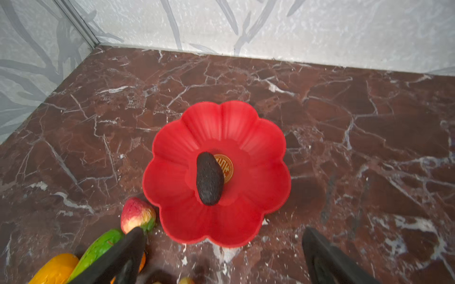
Input: Were this image turned on its side clockwise, would the yellow-orange curved fruit near (54, 273) be shown above or below the gold emblem?
Output: Above.
Input: If each object's y is its pixel distance from the top edge of the image, which is farther from zero, the gold emblem or the yellow-orange curved fruit near (54, 273)?
Output: The yellow-orange curved fruit.
Input: Sweeping across the image from its left edge, which of the gold emblem or the yellow-orange curved fruit near (54, 273) would the gripper draw level with first?
Output: The yellow-orange curved fruit.
Input: If each object's y is its pixel distance from the top edge of the image, which is nearer zero, the yellow-orange curved fruit near (54, 273) or the gold emblem?
Output: The gold emblem.
